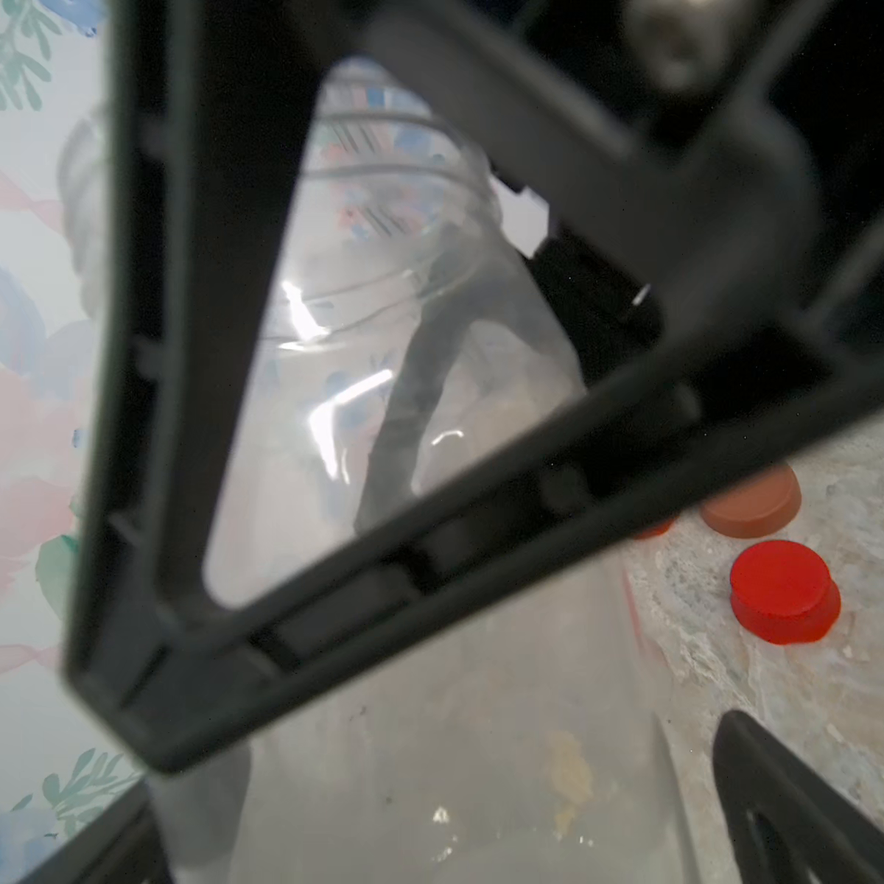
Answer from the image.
Which one is less far from the gripper tips: the red lid at (784,591) or the brown lid at (765,504)?
[a] the red lid
[b] the brown lid

[a] the red lid

